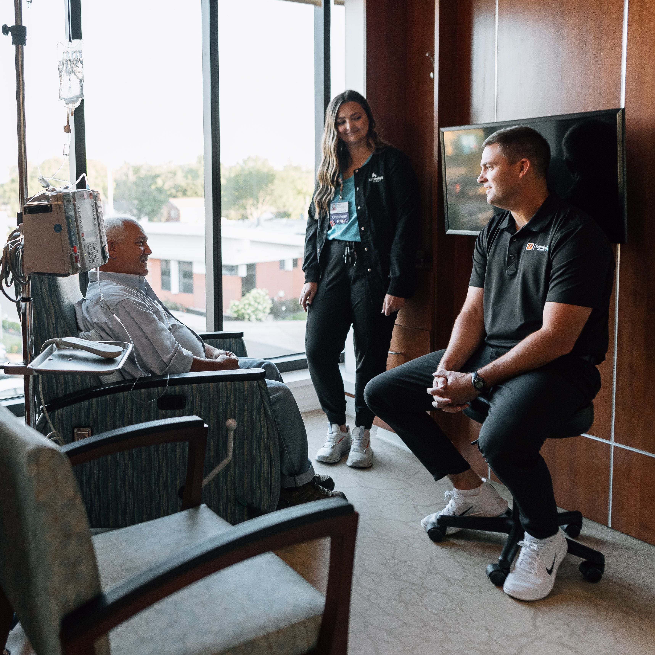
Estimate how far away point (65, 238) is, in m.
1.710
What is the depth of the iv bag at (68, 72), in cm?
195.8
